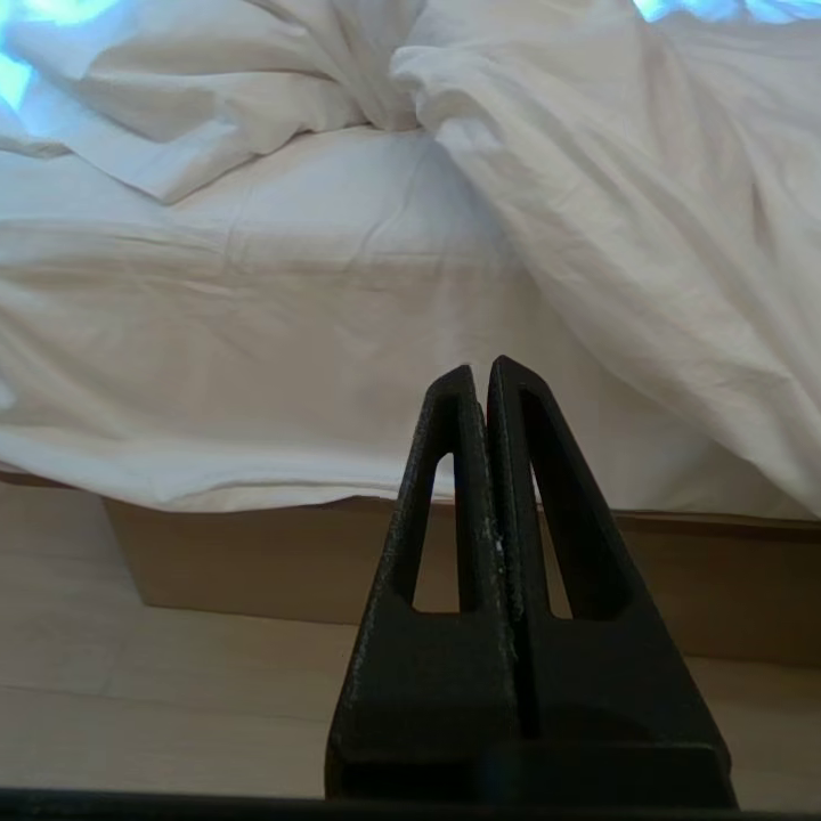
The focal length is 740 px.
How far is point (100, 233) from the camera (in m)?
0.59
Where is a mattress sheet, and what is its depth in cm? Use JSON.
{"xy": [180, 355], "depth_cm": 63.3}
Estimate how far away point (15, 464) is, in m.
0.69
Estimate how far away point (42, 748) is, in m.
0.83
